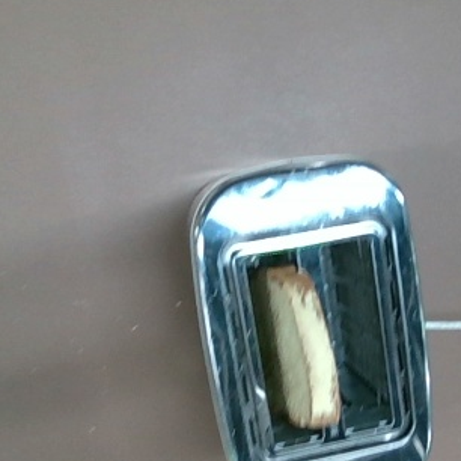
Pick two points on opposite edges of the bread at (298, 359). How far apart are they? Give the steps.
Physical span ≈ 10.7 cm
Endpoints: (284, 265), (309, 429)
Span in pixels = √((309 − 284)² + (429 − 265)²) = 166 px
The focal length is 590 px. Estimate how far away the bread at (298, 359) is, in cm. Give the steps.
Distance from the camera = focal length × physical span / span in pixels = 590 × 10.7 / 166 = 38.0 cm
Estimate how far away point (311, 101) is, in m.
0.563
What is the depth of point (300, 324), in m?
0.359
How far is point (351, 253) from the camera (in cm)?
42.8
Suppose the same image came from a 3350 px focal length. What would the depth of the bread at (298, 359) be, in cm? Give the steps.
Distance from the camera = focal length × physical span / span in pixels = 3350 × 10.7 / 166 = 215.9 cm
